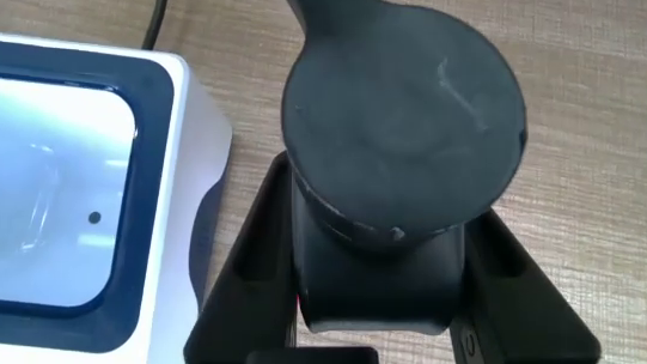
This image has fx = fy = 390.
- the point at x=640, y=187 vs the black round-topped container at x=401, y=134 closest: The black round-topped container at x=401, y=134
- the point at x=609, y=224 camera depth: 7.6 in
- more distant: the point at x=468, y=102 or the point at x=644, y=279: The point at x=644, y=279
